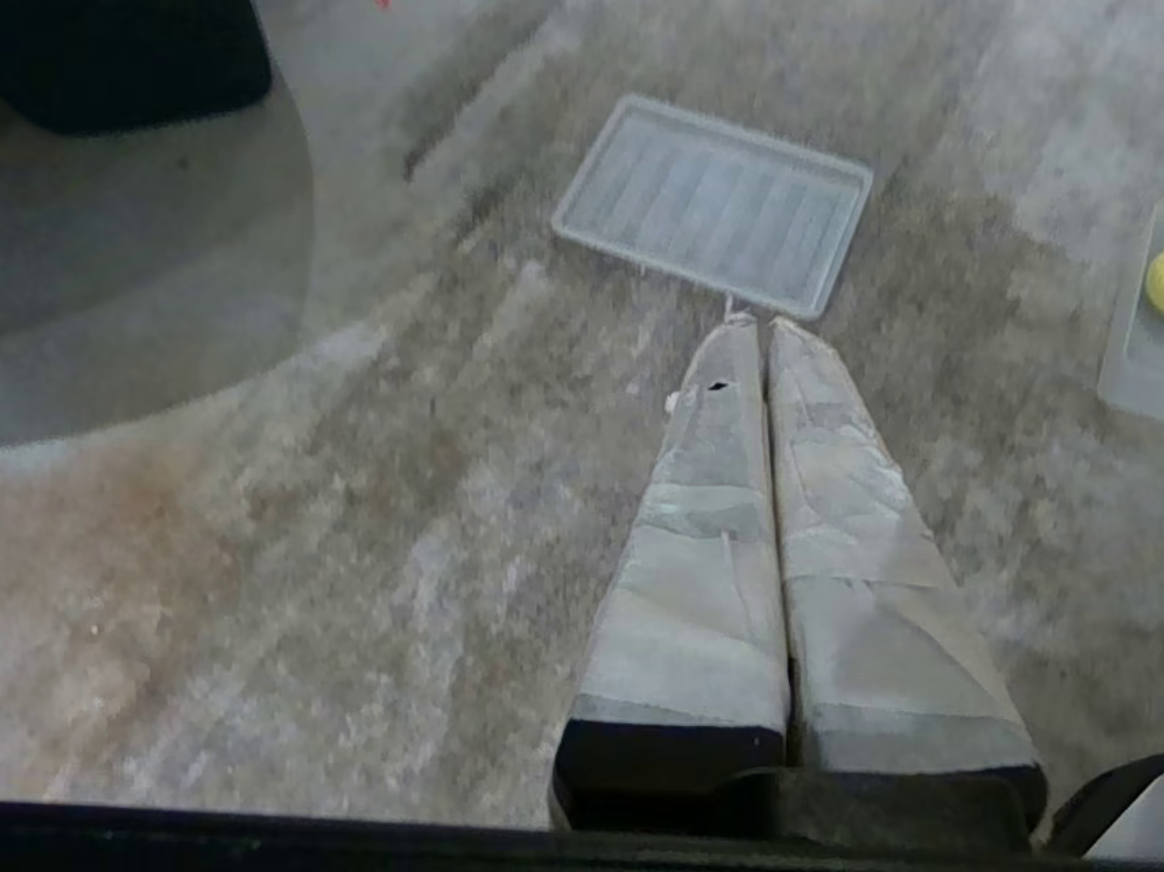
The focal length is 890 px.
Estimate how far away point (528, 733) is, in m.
0.655
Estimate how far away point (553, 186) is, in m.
0.872
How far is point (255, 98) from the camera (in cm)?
91.2
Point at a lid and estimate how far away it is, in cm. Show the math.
Position in the image: (715, 205)
Edge pixels: (585, 160), (847, 247)
Size in pixels = sqrt((847 - 585)^2 + (247 - 160)^2) = 276 px
Real size: about 27.3 cm
Distance from the camera = focal length * real size / size in pixels = 890 * 27.3 / 276 = 88.0 cm
